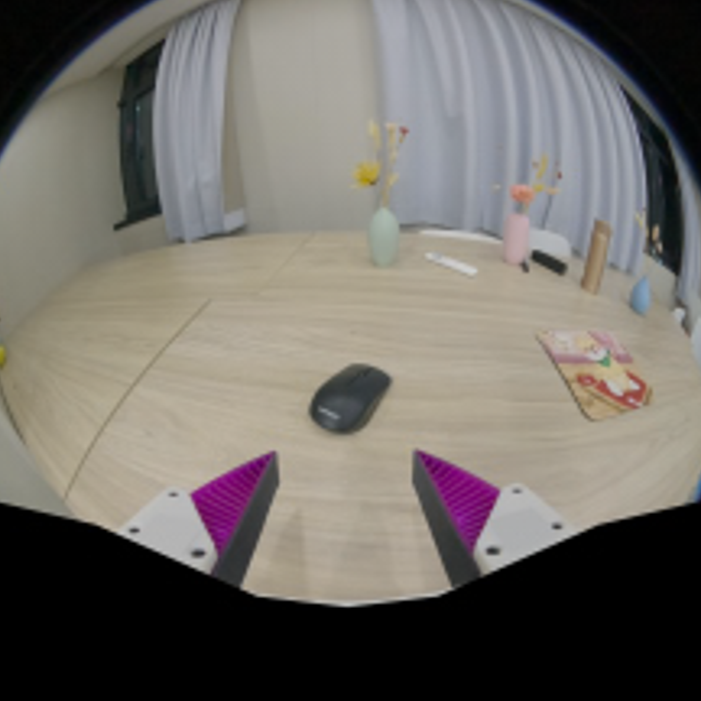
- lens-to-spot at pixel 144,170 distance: 43.2 inches
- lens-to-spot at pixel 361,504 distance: 8.8 inches
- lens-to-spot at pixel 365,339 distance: 16.3 inches
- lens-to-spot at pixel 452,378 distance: 13.6 inches
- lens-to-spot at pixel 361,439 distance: 11.0 inches
